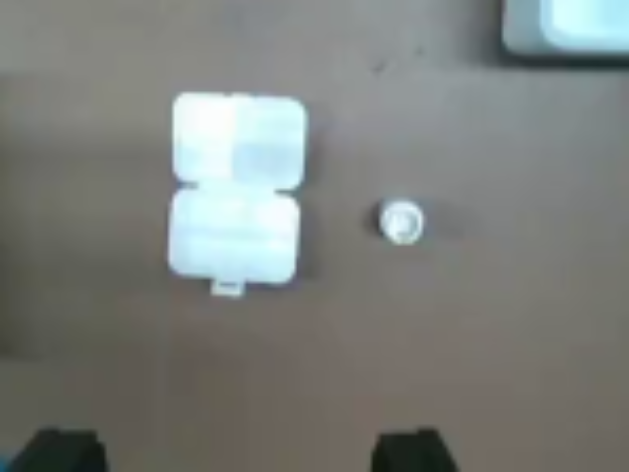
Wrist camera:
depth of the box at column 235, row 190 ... 21.1 inches
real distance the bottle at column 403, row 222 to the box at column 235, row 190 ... 5.6 inches
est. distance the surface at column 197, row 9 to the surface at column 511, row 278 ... 13.7 inches
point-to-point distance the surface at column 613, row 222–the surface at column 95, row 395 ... 19.2 inches
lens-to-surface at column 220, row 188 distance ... 21.1 inches
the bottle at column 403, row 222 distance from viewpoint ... 20.1 inches
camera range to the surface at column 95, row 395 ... 23.4 inches
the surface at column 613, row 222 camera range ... 21.6 inches
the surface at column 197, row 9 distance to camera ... 20.5 inches
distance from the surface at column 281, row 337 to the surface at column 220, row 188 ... 5.8 inches
